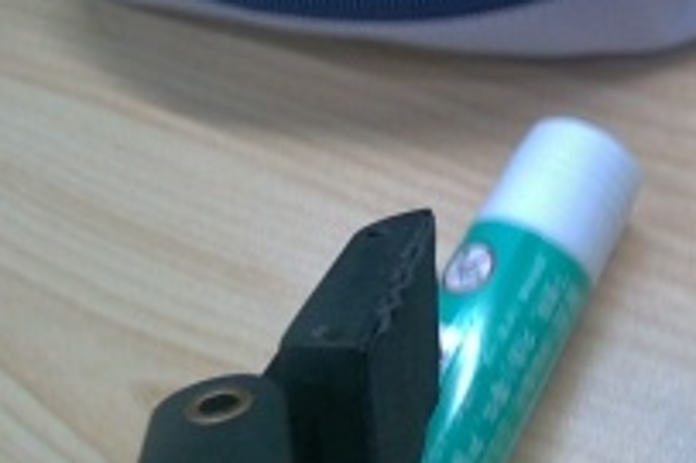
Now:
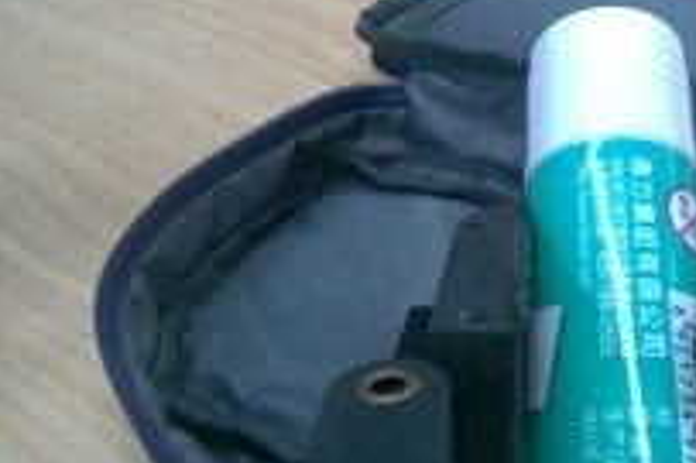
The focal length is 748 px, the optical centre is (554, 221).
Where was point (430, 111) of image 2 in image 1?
out of view
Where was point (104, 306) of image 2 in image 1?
out of view
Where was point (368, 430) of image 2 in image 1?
on the gripper
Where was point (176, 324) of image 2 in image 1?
out of view
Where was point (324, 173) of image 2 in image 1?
out of view
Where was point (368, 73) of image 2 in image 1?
out of view
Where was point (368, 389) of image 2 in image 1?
on the gripper
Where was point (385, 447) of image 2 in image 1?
on the gripper
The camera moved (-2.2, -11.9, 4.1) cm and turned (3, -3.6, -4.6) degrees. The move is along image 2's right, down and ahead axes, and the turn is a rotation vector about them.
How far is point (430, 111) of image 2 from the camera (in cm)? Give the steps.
Match in image 1: out of view, so can't triangulate
Depth ~ 23.8 cm
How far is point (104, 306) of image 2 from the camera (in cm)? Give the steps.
Match in image 1: out of view, so can't triangulate
Depth ~ 17.4 cm
